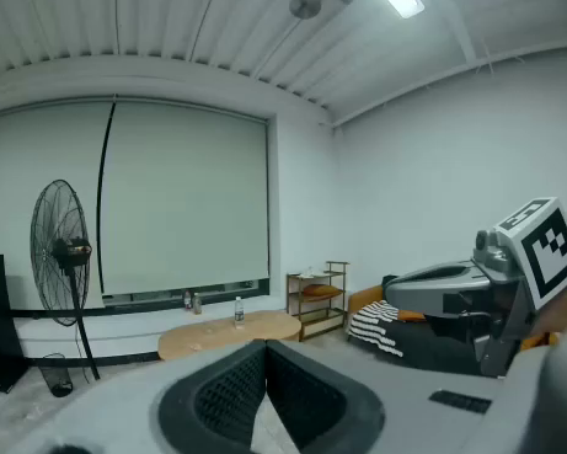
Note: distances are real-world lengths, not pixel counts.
- Find the distance between the spot at pixel x=390, y=158 and the spot at pixel x=351, y=199. Round it. Reply in plain English.
- Straight-line distance, the spot at pixel x=390, y=158 to the spot at pixel x=351, y=199: 0.7 m.
- From the camera, how far is the spot at pixel x=390, y=158? Round it. Answer in a sentence.
- The spot at pixel x=390, y=158 appears at a camera distance of 2.1 m.
- How much further from the lens than the spot at pixel x=193, y=343 is the spot at pixel x=290, y=220? Round it. Answer in a sentence.
- The spot at pixel x=290, y=220 is farther from the camera than the spot at pixel x=193, y=343 by 1.2 m.
